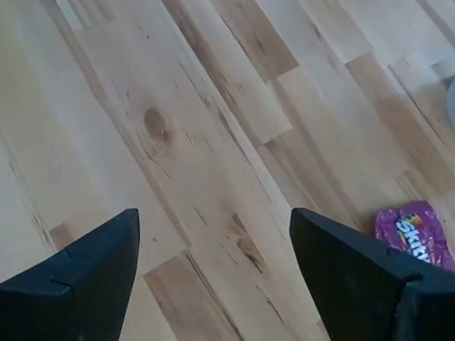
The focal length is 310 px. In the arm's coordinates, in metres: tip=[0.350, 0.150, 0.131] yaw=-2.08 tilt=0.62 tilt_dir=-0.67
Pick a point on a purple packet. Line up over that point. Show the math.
Purple packet: at (408, 226)
Going straight down, the gripper lands at: (185, 235)
Gap right in the picture ≈ 0.189 m
Gap up in the picture ≈ 0.007 m
Picture right, in the arm's axes = (cos(yaw), sin(yaw)) = (cos(-2.08), sin(-2.08)) = (-0.487, -0.873)
Picture up, in the arm's axes = (-sin(yaw), cos(yaw)) = (0.873, -0.487)
Move = gap right · picture right + gap up · picture up = 0.189 · (-0.487, -0.873) + 0.007 · (0.873, -0.487) = (-0.086, -0.168) m
Goal = tip + move = (0.350, 0.150) + (-0.086, -0.168) = (0.264, -0.018) m
Distance to move = √((-0.086)² + (-0.168)²) = 0.189 m
Lined up already (within 0.02 m)? 0.189 ≥ 0.02, so no
